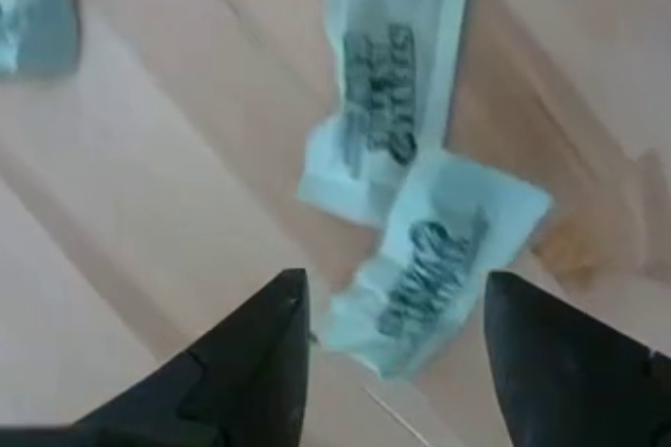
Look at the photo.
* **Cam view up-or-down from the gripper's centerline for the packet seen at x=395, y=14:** up
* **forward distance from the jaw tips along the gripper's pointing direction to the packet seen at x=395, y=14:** 2.4 inches
